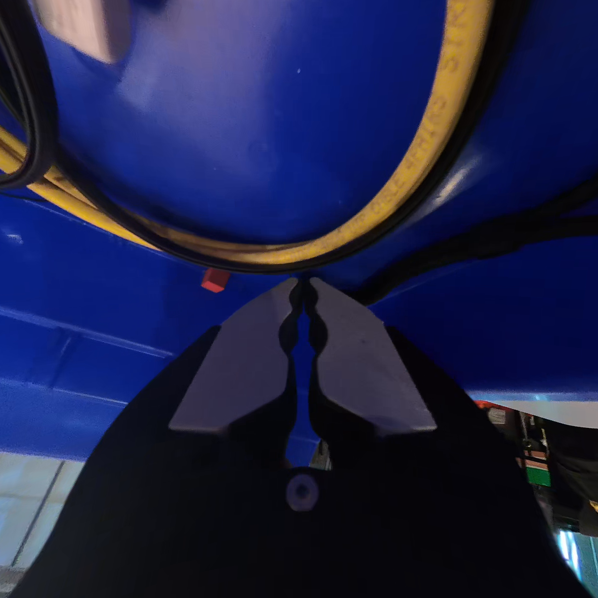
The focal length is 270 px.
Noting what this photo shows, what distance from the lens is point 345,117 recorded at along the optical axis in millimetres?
69

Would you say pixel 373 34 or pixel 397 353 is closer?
pixel 373 34

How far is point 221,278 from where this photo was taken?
15.1 cm

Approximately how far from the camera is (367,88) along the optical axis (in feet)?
0.203

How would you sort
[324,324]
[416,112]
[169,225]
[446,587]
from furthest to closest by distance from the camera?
[169,225], [324,324], [416,112], [446,587]

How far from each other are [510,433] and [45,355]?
2.300m

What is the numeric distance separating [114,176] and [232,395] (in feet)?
0.304

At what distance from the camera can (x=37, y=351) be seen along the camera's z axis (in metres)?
0.119

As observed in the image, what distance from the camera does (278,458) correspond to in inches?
4.51

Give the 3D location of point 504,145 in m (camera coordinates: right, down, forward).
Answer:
(0.050, -0.037, 0.066)

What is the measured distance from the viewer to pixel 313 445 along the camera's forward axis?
0.164 meters

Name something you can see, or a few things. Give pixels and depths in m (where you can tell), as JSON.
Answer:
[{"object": "red block", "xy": [215, 281], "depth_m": 0.148}, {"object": "blue bin", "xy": [261, 116], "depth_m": 0.073}, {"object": "yellow cable", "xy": [420, 159]}]

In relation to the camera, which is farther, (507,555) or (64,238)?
(64,238)

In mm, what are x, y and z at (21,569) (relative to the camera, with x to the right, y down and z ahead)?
(-3166, 3095, 3162)

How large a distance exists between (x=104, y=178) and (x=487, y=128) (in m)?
0.125

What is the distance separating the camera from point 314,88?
0.211ft

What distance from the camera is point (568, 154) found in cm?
6.5

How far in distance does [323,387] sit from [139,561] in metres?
0.046
